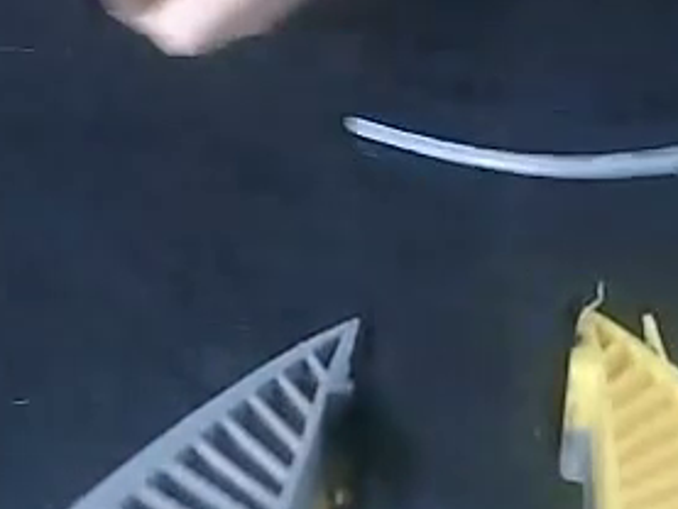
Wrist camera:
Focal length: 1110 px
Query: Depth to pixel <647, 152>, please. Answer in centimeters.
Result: 21.4 centimeters.
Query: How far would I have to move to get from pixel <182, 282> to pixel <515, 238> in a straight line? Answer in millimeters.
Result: 72 millimeters.
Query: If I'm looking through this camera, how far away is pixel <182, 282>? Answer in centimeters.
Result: 24.5 centimeters.
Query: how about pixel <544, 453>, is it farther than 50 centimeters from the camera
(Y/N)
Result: N.
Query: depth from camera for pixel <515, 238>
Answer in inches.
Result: 8.9 inches.
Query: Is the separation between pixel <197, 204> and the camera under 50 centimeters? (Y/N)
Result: Y.
